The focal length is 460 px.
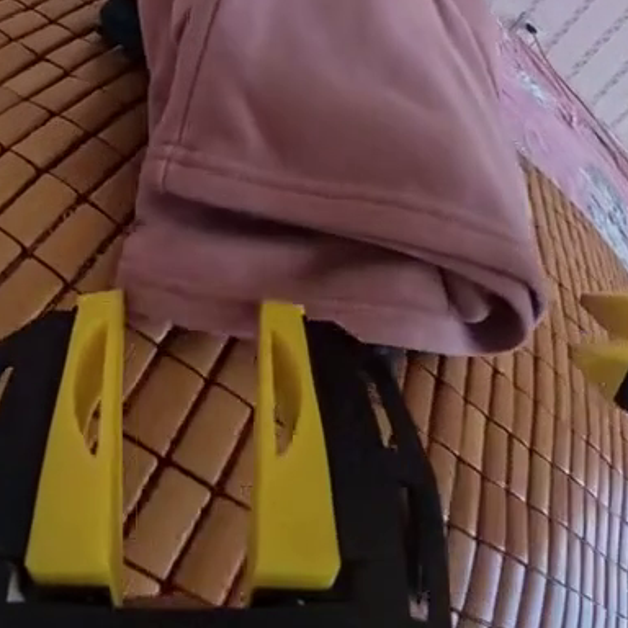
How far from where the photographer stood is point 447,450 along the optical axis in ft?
0.73

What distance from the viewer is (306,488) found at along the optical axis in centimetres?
7.5

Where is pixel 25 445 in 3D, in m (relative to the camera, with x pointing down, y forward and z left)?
(0.024, 0.067, 0.049)

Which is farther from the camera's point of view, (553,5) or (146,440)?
(553,5)

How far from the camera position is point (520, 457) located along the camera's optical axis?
25.3 centimetres

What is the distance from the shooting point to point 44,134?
175 millimetres

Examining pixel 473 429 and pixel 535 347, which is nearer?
pixel 473 429

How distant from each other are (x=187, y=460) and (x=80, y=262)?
8.5 centimetres

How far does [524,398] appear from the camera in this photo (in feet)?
0.92

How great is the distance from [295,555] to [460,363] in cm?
21.3

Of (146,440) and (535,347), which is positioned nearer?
(146,440)

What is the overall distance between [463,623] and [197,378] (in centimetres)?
16.4

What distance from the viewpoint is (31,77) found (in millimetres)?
186

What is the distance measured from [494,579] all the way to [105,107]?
30.6cm

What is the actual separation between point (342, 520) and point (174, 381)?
0.345 ft

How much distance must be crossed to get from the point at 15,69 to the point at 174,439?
0.667 ft

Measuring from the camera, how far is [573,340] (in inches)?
14.11

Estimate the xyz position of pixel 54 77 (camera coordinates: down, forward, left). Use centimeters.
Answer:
(-12.6, 19.4, 13.0)

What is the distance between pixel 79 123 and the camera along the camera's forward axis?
7.45 inches

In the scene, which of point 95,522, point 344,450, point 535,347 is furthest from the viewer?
point 535,347

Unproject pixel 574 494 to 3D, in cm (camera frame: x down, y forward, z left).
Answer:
(11.4, 26.9, -17.4)

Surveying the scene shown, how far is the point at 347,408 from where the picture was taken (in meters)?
0.09

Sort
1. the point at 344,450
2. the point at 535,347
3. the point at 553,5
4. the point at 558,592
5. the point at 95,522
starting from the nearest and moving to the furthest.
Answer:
the point at 95,522, the point at 344,450, the point at 558,592, the point at 535,347, the point at 553,5
